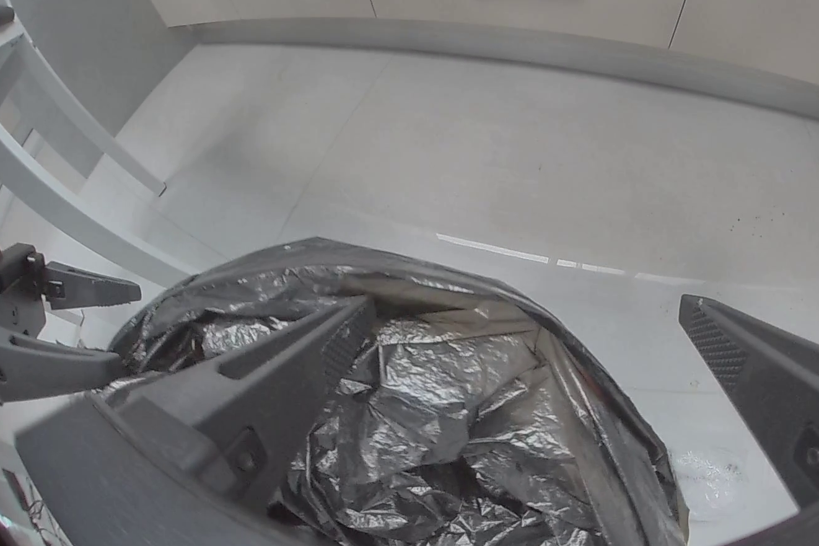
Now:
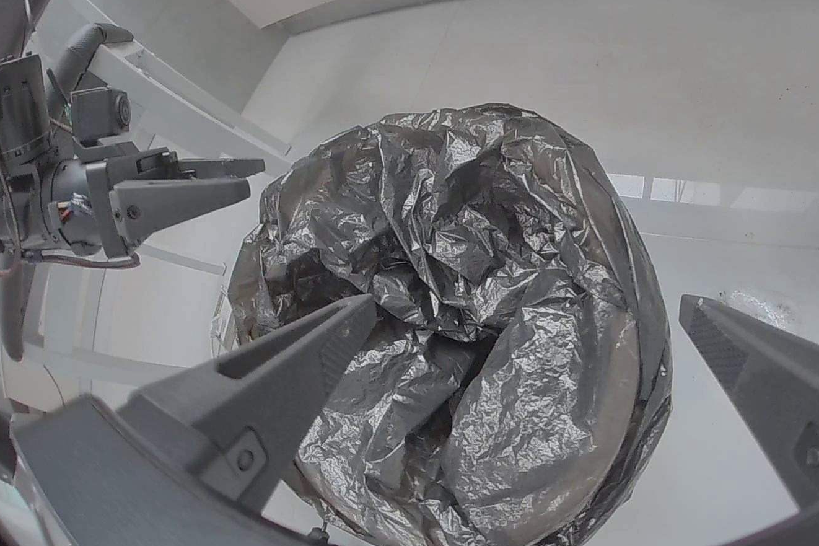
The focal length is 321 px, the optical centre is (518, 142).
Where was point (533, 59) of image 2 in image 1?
[466, 147]
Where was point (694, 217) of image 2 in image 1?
[637, 364]
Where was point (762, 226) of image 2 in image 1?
[707, 372]
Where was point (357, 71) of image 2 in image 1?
[259, 112]
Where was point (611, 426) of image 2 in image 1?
moved
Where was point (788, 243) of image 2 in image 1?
hidden
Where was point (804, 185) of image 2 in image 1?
hidden
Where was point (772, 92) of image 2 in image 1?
[723, 222]
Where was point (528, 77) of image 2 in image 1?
[458, 170]
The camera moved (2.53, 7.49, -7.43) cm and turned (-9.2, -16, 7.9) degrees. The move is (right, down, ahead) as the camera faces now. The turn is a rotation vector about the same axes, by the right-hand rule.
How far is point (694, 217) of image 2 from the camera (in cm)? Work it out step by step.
In image 1: (637, 364)
Lens distortion: too large to triangulate
Depth by eye ≈ 33.7 cm
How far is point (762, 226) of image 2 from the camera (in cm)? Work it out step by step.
In image 1: (707, 372)
Lens distortion: too large to triangulate
Depth by eye ≈ 30.4 cm
